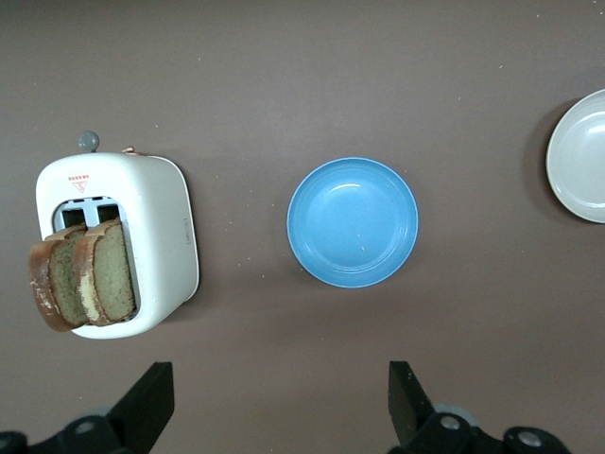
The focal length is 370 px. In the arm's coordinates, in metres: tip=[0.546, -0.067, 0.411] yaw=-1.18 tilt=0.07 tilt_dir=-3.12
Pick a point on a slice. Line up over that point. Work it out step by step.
Slice: at (53, 281)
Spot straight below the gripper: (306, 229)
Error right in the image ≈ -0.250 m
Error up in the image ≈ -0.015 m
Image right, in the arm's axes = (cos(yaw), sin(yaw)) = (cos(-1.18), sin(-1.18)) = (0.381, -0.925)
Image up, in the arm's axes = (-sin(yaw), cos(yaw)) = (0.925, 0.381)
Move = error right × image right + error up × image up = -0.250 × (0.381, -0.925) + (-0.015) × (0.925, 0.381) = (-0.109, 0.226) m
Target = tip + move = (0.546, -0.067) + (-0.109, 0.226) = (0.437, 0.159) m
Distance to move = √((-0.109)² + 0.226²) = 0.251 m
Lined up before moving (within 0.02 m)? 0.251 ≥ 0.02, so no
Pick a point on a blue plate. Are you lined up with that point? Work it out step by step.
Blue plate: at (354, 212)
Spot straight below the gripper: (306, 229)
Error right in the image ≈ 0.074 m
Error up in the image ≈ 0.025 m
Image right, in the arm's axes = (cos(yaw), sin(yaw)) = (cos(-1.18), sin(-1.18)) = (0.381, -0.925)
Image up, in the arm's axes = (-sin(yaw), cos(yaw)) = (0.925, 0.381)
Move = error right × image right + error up × image up = 0.074 × (0.381, -0.925) + 0.025 × (0.925, 0.381) = (0.051, -0.059) m
Target = tip + move = (0.546, -0.067) + (0.051, -0.059) = (0.597, -0.126) m
Distance to move = √(0.051² + (-0.059)²) = 0.078 m
Lined up (within 0.02 m)? 0.078 ≥ 0.02, so no
